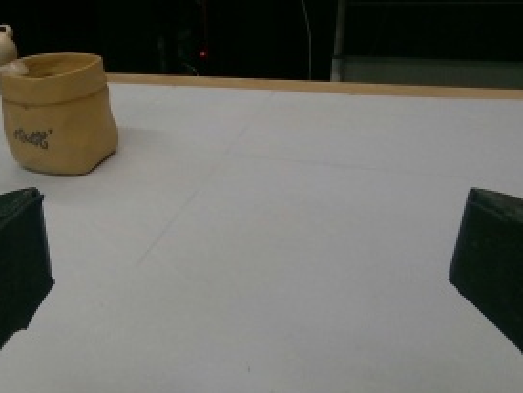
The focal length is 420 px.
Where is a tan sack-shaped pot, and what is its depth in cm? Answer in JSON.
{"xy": [56, 109], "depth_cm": 28.6}
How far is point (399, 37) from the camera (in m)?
1.540
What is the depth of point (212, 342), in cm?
17.7
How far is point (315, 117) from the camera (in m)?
0.376
